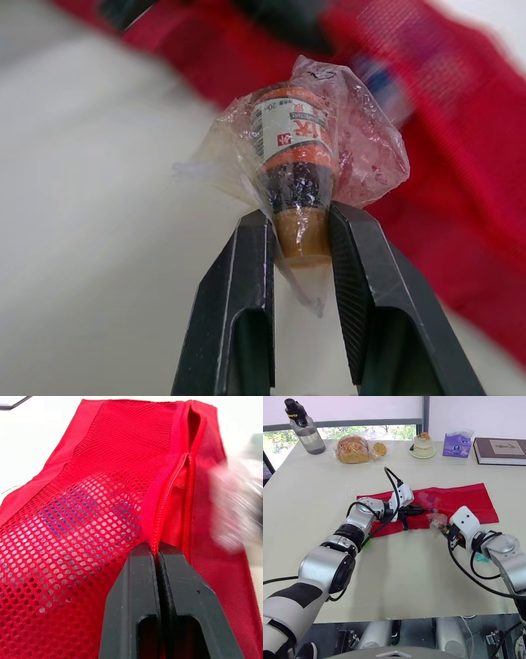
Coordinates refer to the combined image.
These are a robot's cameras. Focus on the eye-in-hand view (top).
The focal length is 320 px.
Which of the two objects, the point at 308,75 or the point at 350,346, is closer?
the point at 350,346

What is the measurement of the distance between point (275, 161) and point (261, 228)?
0.026 m

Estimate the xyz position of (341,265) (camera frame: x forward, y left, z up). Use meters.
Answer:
(0.079, -0.019, -0.016)

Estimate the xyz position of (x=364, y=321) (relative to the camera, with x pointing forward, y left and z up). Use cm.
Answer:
(6.1, -1.9, -2.3)

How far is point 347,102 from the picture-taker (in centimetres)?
11.8

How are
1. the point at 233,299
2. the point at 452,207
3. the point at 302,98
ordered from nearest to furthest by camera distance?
the point at 233,299
the point at 302,98
the point at 452,207

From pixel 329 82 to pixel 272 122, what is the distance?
3.2cm

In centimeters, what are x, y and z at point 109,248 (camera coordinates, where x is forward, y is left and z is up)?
(12.7, 6.2, -1.9)

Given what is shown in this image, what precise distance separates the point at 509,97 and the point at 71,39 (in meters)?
0.253

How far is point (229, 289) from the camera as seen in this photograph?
0.063m

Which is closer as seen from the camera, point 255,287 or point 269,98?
point 255,287

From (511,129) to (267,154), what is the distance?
0.510 feet

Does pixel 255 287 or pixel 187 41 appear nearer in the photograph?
pixel 255 287

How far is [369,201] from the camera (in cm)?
11.6

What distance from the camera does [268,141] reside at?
0.332ft

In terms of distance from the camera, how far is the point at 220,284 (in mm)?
64

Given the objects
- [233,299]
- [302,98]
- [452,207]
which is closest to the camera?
[233,299]

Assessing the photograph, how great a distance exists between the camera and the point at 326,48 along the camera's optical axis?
150 mm

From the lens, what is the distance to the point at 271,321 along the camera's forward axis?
0.061 metres

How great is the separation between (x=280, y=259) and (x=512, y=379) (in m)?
0.113

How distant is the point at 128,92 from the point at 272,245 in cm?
13.4

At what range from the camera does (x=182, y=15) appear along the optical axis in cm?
17.7

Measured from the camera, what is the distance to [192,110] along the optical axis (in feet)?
0.545
